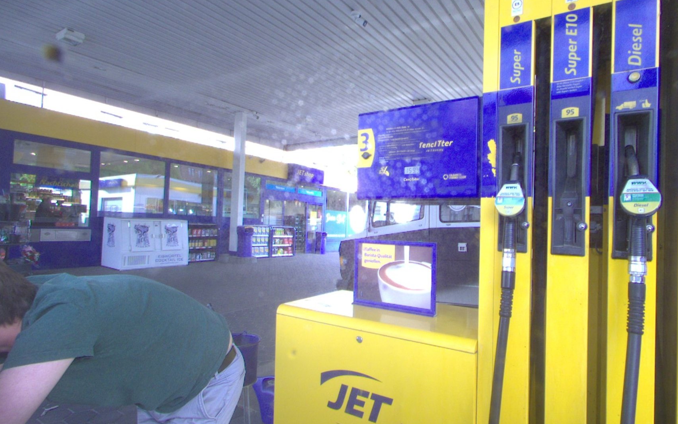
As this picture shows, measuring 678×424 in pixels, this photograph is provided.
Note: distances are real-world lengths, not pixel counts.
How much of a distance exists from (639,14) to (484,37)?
0.38 meters

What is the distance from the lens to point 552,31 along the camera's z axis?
1.08 meters

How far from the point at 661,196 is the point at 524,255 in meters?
4.08

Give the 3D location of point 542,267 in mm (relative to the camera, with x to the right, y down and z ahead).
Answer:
(2513, 650, 4644)

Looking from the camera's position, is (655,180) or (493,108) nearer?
(655,180)

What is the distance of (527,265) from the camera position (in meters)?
4.76

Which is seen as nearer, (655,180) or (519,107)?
(655,180)

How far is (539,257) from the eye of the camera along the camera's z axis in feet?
15.3

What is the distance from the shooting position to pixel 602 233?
1.18m

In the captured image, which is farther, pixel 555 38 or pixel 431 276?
pixel 431 276

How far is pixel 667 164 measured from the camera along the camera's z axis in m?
1.09

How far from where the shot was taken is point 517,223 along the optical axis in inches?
45.1

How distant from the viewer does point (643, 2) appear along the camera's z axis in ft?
3.22

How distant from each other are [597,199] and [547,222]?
175mm

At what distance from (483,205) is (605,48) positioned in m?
0.63

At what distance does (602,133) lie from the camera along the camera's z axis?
3.88ft

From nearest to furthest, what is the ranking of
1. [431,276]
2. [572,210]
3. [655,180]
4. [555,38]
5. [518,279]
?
1. [655,180]
2. [555,38]
3. [572,210]
4. [518,279]
5. [431,276]

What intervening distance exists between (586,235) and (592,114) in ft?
1.17

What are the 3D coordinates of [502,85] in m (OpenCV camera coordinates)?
(0.50, -0.36, 1.14)

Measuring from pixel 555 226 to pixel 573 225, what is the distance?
6cm

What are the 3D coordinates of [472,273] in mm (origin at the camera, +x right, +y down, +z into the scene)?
(1849, 801, 5196)

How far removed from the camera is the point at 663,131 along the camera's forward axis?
1151 millimetres

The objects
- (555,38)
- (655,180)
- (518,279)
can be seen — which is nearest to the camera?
(655,180)
